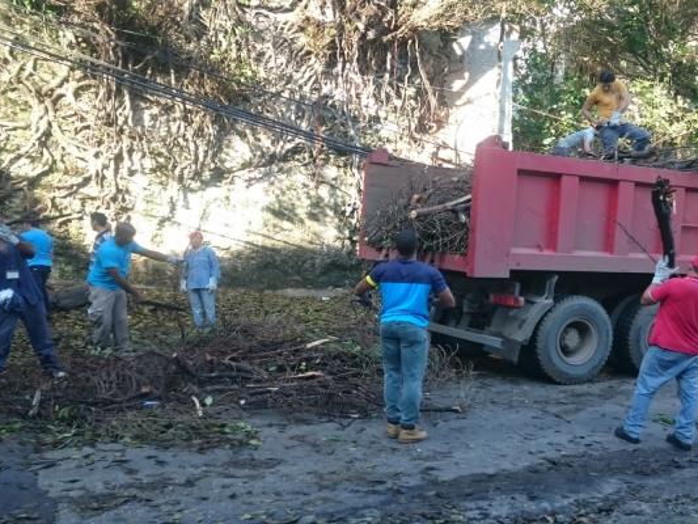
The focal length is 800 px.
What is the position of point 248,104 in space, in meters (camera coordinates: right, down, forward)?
(-1.67, -2.63, 13.47)

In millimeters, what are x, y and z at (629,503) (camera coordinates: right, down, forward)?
(1722, 1486, 4822)

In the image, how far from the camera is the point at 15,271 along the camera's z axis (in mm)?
6791

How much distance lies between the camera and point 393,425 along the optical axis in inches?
235

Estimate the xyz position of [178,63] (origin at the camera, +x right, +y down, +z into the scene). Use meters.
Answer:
(-2.64, -3.09, 12.66)

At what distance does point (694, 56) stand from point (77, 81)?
12236 mm

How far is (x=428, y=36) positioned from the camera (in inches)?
582

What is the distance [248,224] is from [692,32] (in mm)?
10569

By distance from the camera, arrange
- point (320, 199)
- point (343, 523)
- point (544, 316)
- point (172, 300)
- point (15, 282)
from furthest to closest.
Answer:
point (320, 199) > point (172, 300) > point (544, 316) > point (15, 282) > point (343, 523)

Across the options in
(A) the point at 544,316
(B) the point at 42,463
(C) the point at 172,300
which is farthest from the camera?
(C) the point at 172,300

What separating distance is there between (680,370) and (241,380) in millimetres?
3596

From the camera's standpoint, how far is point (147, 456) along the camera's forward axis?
17.7 feet

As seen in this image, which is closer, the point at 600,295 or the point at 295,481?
the point at 295,481

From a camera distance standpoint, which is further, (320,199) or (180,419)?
(320,199)

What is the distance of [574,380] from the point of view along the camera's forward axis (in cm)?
818

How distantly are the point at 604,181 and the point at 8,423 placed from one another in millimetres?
5877

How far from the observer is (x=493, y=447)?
5.84 m

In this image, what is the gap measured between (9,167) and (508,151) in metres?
7.78

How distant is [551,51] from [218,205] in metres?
8.11

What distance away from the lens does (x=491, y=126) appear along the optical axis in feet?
48.9

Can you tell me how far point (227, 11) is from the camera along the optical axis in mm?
13191

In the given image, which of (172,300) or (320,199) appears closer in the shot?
(172,300)

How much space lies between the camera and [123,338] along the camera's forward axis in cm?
817
